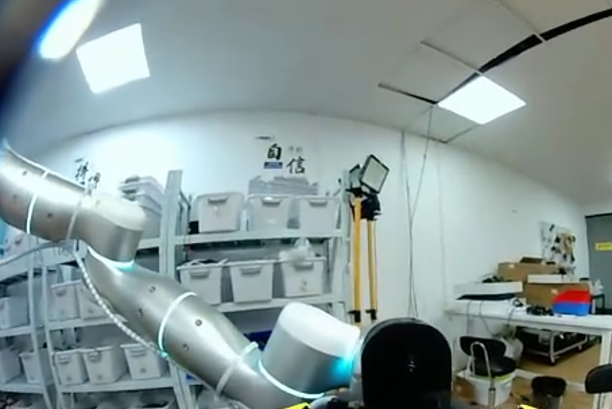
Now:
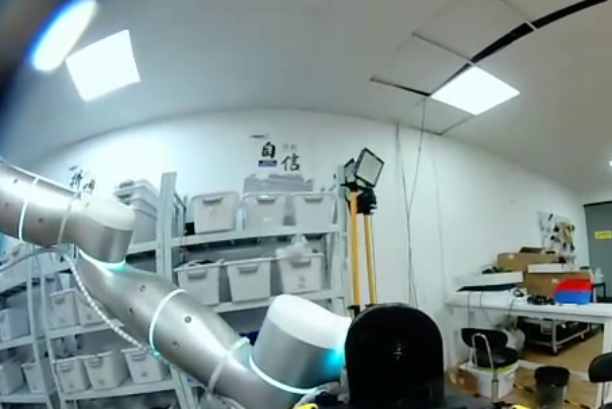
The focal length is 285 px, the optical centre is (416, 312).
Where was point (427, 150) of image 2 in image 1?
[432, 158]
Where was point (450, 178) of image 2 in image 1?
[454, 187]
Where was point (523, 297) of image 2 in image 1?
[522, 307]
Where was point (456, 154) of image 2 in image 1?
[460, 162]
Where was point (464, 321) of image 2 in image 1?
[463, 330]
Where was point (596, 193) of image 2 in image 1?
[598, 205]
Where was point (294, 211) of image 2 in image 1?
[298, 214]
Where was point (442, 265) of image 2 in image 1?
[443, 273]
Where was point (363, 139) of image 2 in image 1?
[368, 145]
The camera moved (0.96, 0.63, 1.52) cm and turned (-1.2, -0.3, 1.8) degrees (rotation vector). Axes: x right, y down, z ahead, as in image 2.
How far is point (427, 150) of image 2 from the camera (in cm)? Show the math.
In image 1: (432, 158)
Lens distortion: too large to triangulate
Depth ~ 267.5 cm
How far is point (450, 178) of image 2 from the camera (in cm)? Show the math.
In image 1: (454, 187)
Lens distortion: too large to triangulate
Depth ~ 285.4 cm
